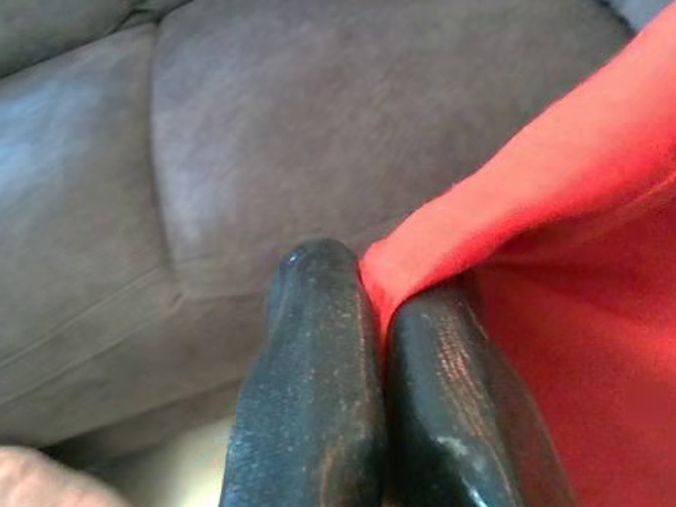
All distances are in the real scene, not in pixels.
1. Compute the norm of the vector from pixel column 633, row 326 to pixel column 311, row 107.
46.0 cm
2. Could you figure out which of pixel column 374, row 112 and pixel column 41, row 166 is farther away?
Pixel column 41, row 166
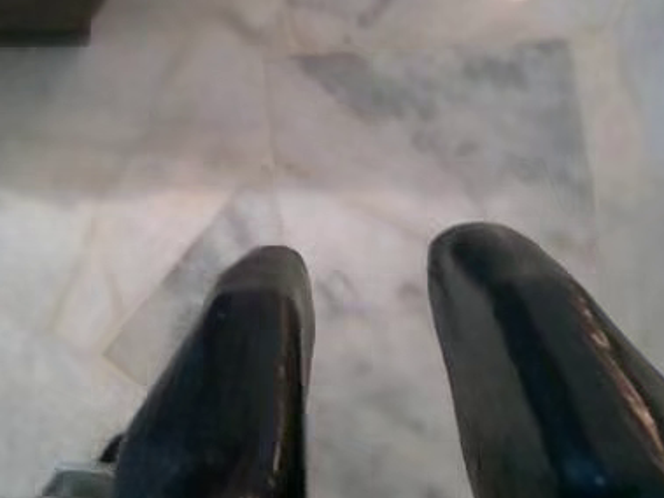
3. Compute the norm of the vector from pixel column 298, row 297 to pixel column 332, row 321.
58.8 cm
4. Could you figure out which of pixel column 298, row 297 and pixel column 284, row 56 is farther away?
Pixel column 284, row 56
